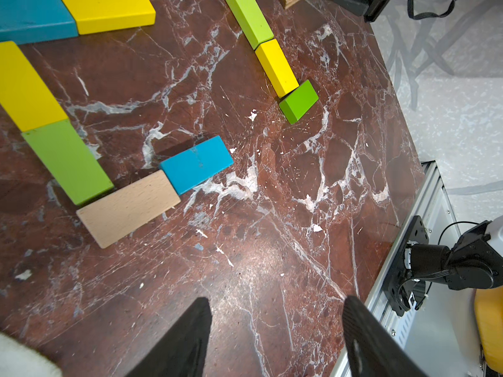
To aim directly at the blue block located at (199, 162), the end effector must shift, in its own camera frame, up.
The lateral correction needed for the blue block located at (199, 162) is to the left.
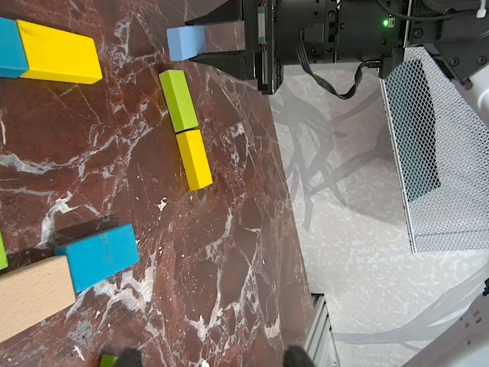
To aim directly at the yellow block located at (61, 55), the end effector must shift, in its own camera frame, up.
The lateral correction needed for the yellow block located at (61, 55) is to the left.
